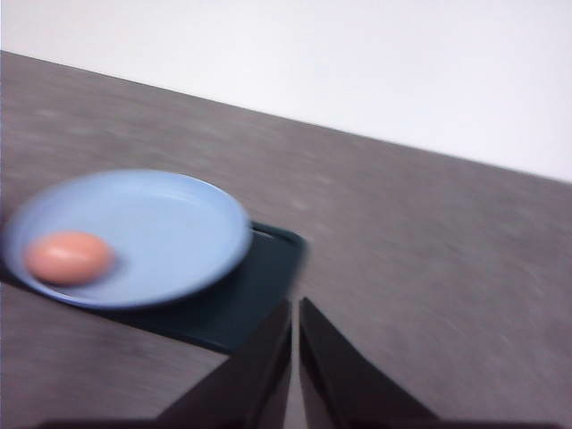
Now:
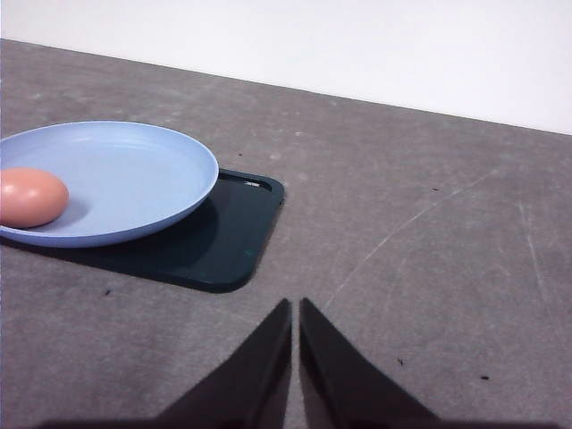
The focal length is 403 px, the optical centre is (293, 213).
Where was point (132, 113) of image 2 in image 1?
[169, 153]
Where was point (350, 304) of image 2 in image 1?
hidden
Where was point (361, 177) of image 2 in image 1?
[380, 231]
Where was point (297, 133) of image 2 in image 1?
[321, 179]
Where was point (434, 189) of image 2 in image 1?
[450, 247]
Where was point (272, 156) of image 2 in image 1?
[297, 206]
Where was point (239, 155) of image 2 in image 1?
[267, 203]
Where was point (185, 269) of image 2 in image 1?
[216, 331]
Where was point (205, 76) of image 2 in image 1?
[237, 110]
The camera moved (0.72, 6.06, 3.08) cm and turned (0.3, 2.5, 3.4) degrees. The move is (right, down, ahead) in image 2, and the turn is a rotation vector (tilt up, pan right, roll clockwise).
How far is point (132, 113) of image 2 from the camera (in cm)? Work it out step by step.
Match in image 1: (169, 153)
Lens distortion: small
Without the rotation = (169, 153) rotated by (-0.3, -2.5, -3.4) degrees = (146, 162)
Parallax in y = 162 - 113 = 49 px
Pixels from centre = 162 - 213 = -51 px
Depth = (focal length × move down - pixels from centre × move ahead) / parallax = (403 × 6.06 - (-51) × 3.08) / 49 = (2442.18 - (-157.08)) / 49 = 2599.26 / 49 = 53.0 cm
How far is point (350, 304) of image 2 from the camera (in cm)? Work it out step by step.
Match in image 1: hidden, so can't triangulate
Depth by eye ≈ 29.3 cm
